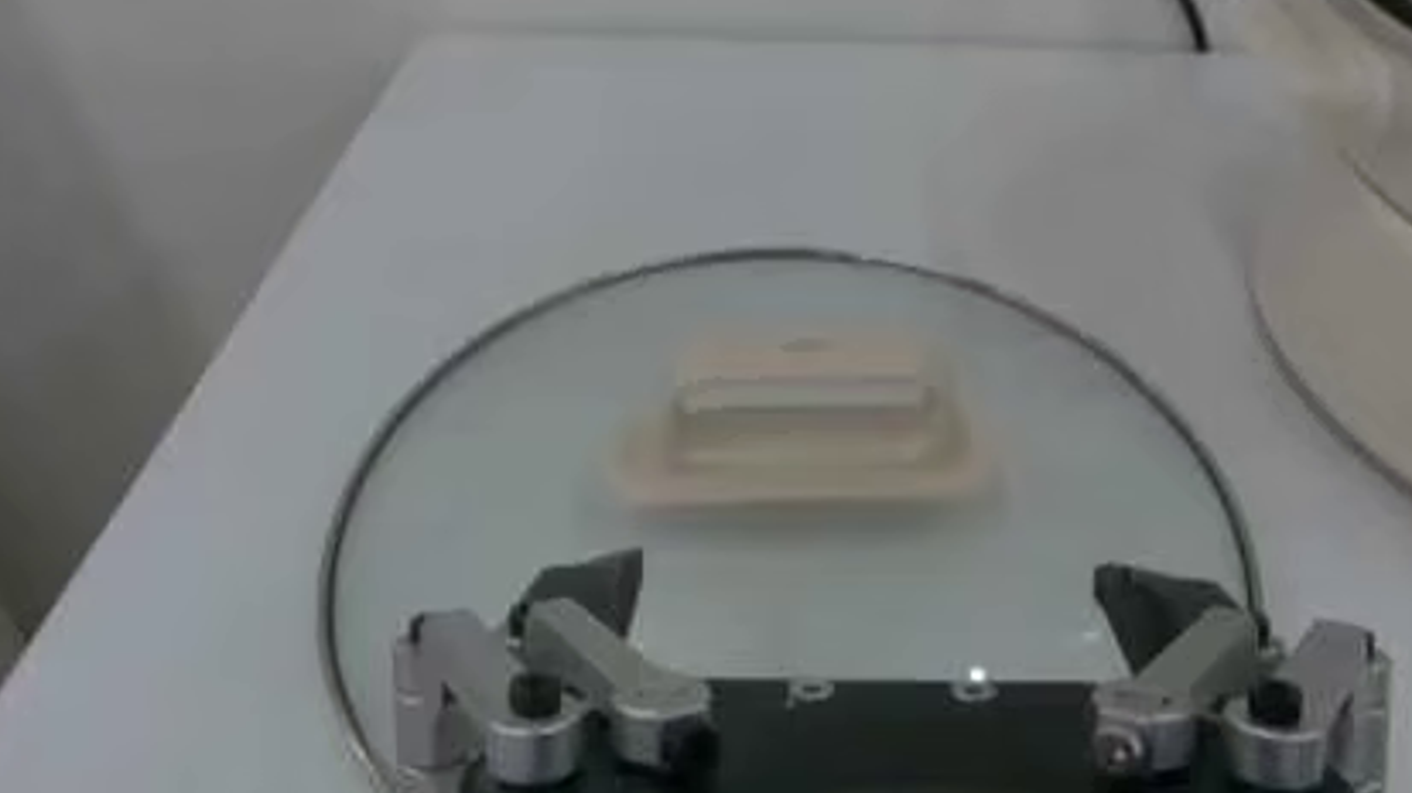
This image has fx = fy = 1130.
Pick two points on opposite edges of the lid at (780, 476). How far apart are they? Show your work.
Physical size ≈ 27.4 cm
Opposite edges: (343, 512), (1195, 443)
Size in the image = √((1195 − 343)² + (512 − 443)²) = 855 px
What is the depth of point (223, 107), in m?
0.641
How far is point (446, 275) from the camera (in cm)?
44.9
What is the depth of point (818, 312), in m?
0.427
